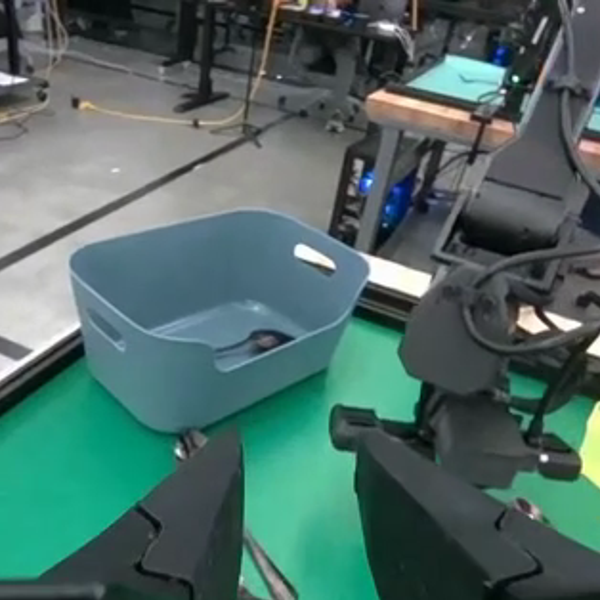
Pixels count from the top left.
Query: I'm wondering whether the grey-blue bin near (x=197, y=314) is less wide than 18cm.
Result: No.
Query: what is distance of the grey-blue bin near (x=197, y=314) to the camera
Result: 700mm.
